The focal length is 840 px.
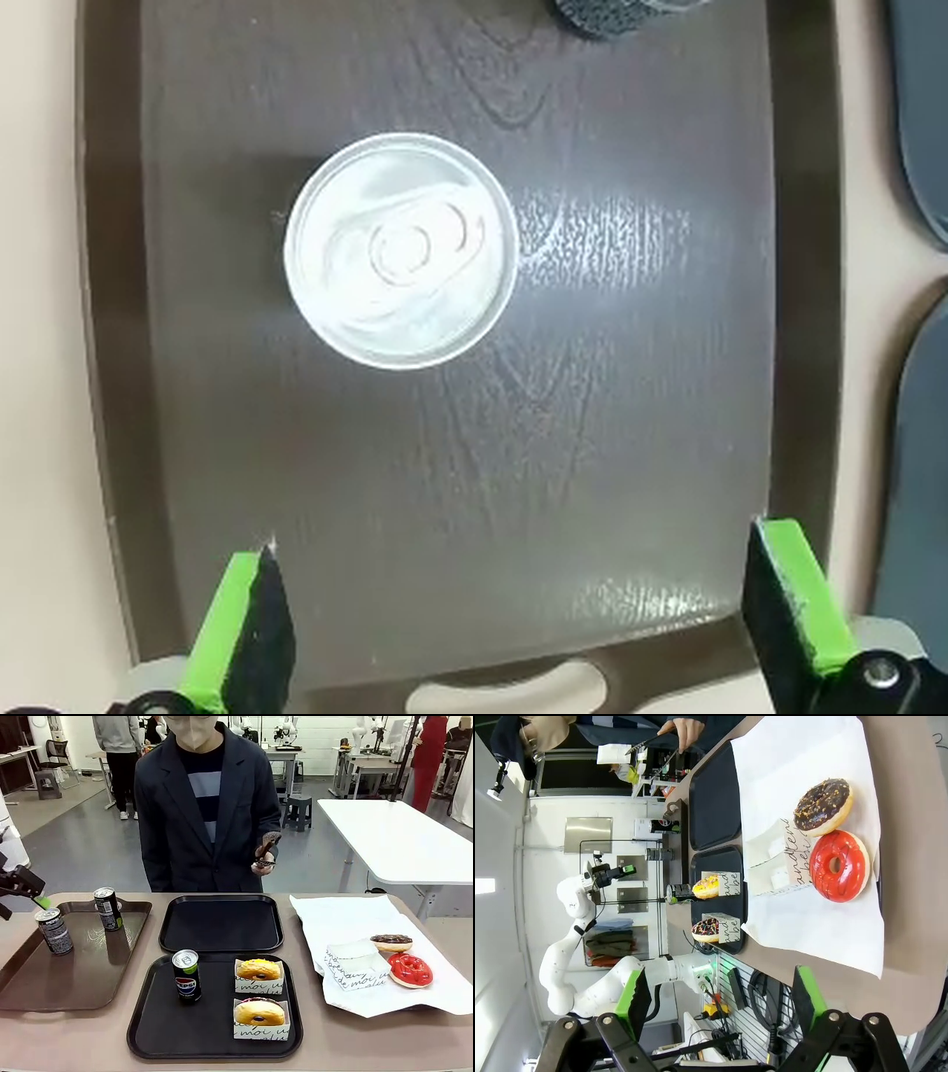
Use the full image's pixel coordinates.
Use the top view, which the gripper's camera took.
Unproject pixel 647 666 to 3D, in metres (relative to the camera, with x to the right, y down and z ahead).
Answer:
(0.075, 0.136, 0.350)

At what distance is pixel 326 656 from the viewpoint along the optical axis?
0.321 meters

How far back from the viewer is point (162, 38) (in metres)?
0.266

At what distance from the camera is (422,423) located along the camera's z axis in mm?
313

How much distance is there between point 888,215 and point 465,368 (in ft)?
0.692

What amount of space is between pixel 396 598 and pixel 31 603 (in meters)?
0.145

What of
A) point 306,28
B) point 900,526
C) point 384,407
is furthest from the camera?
point 900,526

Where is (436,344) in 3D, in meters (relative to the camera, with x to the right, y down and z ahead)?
(-0.008, -0.003, 0.188)

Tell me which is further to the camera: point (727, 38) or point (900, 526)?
point (900, 526)

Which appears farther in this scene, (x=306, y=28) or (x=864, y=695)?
(x=306, y=28)

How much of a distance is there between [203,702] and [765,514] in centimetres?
30.8

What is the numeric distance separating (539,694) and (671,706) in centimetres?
7.3

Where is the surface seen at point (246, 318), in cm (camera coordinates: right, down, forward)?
(-8.1, -1.3, 29.1)

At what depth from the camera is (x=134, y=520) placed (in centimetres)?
27.9

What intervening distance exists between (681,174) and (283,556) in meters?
0.214

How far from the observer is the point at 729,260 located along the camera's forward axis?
33.4 centimetres

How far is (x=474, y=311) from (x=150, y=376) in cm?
15.0

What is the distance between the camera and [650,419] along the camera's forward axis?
337 mm

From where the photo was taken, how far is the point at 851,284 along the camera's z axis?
1.168 feet

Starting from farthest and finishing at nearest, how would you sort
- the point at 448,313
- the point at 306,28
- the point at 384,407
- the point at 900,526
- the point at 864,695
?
the point at 900,526 > the point at 384,407 > the point at 306,28 > the point at 448,313 > the point at 864,695

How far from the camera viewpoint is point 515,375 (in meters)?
0.319

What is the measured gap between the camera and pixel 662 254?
0.326 m
